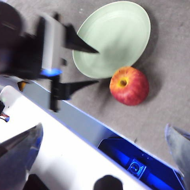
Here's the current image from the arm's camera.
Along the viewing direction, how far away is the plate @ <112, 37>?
Approximately 44.0 centimeters
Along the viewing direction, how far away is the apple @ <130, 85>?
Approximately 30.7 centimeters
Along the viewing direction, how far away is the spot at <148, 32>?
Approximately 37.1 centimeters
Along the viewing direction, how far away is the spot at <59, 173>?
Approximately 39.1 centimeters
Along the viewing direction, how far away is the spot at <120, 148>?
Approximately 101.7 centimeters
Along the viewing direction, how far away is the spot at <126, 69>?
Approximately 31.9 centimeters
